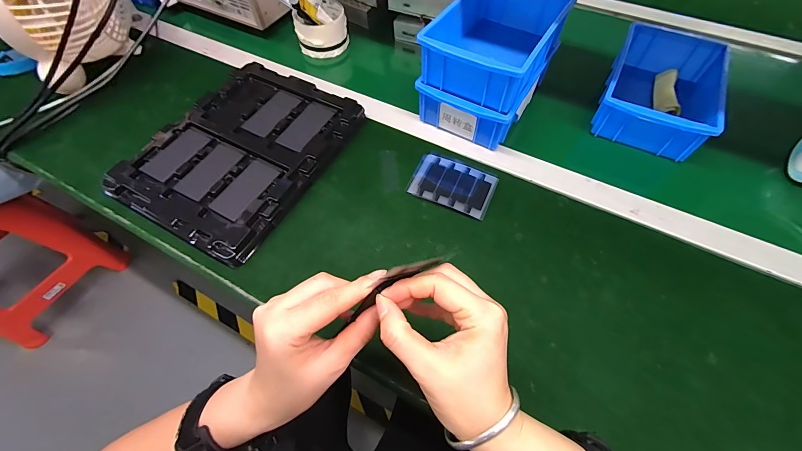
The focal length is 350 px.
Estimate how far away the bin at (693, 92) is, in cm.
49.3
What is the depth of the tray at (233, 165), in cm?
46.5
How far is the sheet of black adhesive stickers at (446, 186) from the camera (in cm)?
44.6
